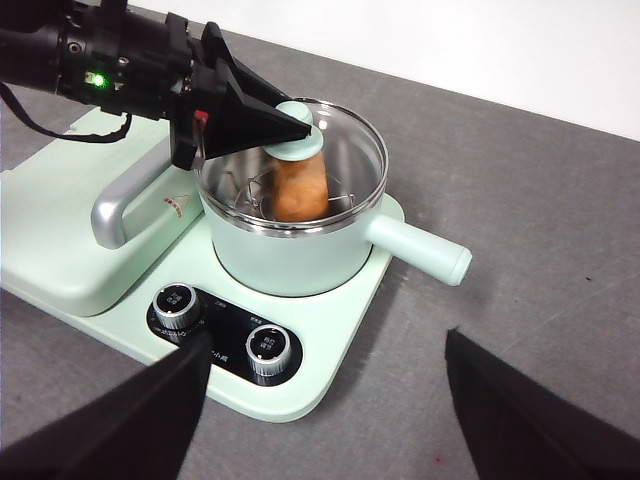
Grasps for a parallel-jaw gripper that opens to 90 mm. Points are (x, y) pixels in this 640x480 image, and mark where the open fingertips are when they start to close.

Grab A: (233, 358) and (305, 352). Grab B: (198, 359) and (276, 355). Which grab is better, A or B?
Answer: A

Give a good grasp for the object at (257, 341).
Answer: [[234, 357], [303, 348]]

